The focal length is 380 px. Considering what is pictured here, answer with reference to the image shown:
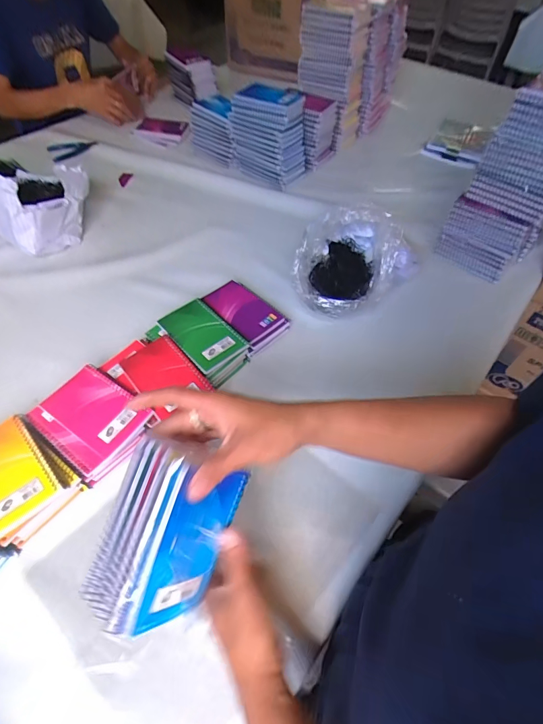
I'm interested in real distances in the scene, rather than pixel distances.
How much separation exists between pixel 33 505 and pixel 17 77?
1324mm

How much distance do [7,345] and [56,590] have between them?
37.2 centimetres

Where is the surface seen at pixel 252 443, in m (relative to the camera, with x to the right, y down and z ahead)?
(-0.015, 0.065, 0.306)

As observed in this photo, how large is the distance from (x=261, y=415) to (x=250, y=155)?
76.8 cm

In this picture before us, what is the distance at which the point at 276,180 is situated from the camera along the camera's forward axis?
878 mm

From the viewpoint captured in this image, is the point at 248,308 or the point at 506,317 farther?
the point at 506,317

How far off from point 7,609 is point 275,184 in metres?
0.87

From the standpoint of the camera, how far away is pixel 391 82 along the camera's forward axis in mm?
1064

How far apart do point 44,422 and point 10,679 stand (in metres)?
0.26

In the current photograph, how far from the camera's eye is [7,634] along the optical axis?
38.4 cm

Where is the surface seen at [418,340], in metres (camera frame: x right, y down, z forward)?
(0.296, -0.044, 0.772)

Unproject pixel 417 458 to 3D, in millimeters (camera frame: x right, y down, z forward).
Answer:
(127, 84, 335)

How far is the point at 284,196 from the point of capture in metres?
0.86

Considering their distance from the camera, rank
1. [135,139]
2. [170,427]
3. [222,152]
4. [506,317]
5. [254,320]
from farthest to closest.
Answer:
1. [135,139]
2. [222,152]
3. [506,317]
4. [254,320]
5. [170,427]

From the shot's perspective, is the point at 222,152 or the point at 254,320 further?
the point at 222,152

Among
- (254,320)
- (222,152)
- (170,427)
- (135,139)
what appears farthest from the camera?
(135,139)

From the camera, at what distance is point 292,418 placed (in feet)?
1.03

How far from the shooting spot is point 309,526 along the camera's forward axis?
461 mm

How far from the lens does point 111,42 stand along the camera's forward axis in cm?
123.7

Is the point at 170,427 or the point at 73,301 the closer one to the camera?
the point at 170,427

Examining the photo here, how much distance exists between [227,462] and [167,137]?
992 mm

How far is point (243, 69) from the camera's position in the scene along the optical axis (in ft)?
4.55

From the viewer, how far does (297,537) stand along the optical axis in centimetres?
45.3
